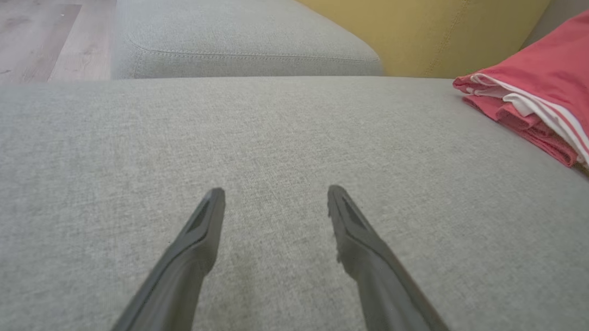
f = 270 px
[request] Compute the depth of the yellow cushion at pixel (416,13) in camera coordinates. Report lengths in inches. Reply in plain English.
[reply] The yellow cushion at pixel (416,13) sits 23.8 in from the camera.
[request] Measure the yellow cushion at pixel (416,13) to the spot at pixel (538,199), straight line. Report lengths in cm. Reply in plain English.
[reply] The real-world distance between the yellow cushion at pixel (416,13) and the spot at pixel (538,199) is approximately 55.6 cm.
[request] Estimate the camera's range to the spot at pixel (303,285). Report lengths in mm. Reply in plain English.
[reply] The spot at pixel (303,285) appears at a camera distance of 105 mm.
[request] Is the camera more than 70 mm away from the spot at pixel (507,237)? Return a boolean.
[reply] true
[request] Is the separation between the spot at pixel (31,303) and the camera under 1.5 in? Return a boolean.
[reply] false
